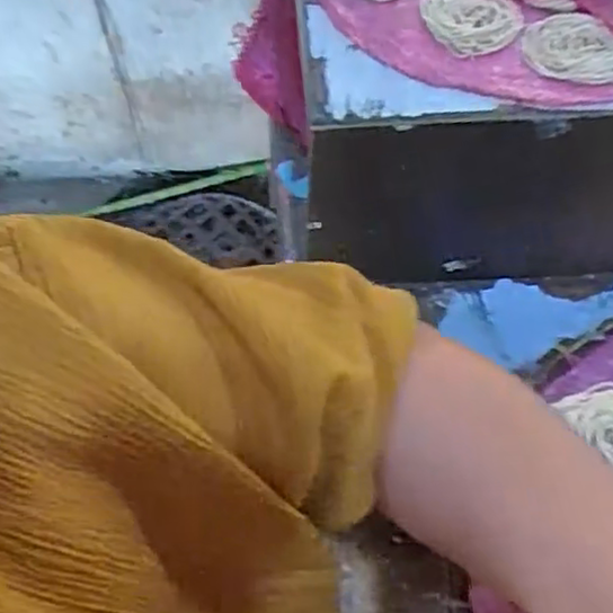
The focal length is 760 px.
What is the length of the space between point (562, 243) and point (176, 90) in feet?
3.233

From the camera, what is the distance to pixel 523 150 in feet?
1.755

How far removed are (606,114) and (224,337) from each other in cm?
36.2

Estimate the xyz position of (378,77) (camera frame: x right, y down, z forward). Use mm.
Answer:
(50, -160, 514)

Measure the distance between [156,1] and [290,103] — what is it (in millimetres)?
556

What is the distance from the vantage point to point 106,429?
22.0 centimetres

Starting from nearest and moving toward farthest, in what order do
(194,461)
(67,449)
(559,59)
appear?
(67,449) < (194,461) < (559,59)

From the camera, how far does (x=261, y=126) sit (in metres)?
1.495

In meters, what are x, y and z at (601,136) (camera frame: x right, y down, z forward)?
(0.206, -0.119, 0.523)

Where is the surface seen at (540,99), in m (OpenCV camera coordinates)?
(0.160, -0.142, 0.509)

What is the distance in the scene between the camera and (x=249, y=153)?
155.2 cm

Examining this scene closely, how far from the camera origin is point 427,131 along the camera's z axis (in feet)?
1.686

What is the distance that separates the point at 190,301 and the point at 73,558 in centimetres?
8.8

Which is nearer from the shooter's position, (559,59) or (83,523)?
(83,523)

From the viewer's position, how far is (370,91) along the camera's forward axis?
0.509 metres

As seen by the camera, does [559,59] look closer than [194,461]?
No

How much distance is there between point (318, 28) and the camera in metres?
0.527

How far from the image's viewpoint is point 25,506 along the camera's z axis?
20.9cm

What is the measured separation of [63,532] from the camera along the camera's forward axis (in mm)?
215

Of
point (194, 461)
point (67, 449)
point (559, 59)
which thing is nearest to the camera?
point (67, 449)

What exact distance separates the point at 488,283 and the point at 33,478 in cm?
56.6

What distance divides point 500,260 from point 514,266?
0.019 meters
